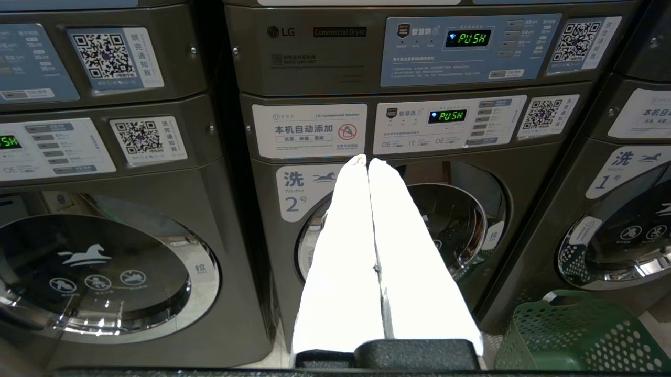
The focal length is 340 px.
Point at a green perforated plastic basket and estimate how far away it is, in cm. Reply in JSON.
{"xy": [571, 335], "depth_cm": 114.2}
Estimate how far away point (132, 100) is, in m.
0.513
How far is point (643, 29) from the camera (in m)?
0.586
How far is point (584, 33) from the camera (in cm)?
54.5
